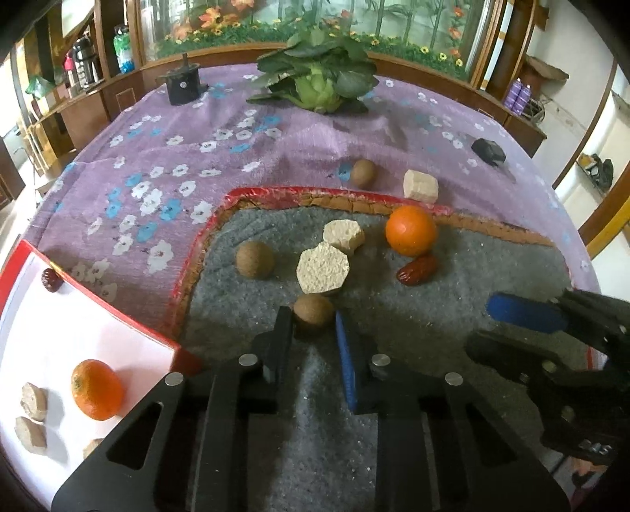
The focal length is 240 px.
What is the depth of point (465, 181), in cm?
24.3
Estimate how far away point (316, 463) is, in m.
0.089
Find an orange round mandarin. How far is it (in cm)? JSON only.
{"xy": [410, 228], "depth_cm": 14.3}
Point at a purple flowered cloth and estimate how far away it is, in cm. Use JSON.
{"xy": [121, 219], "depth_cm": 16.8}
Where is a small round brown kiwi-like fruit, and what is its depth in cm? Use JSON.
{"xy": [254, 256], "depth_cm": 13.1}
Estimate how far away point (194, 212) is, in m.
0.176
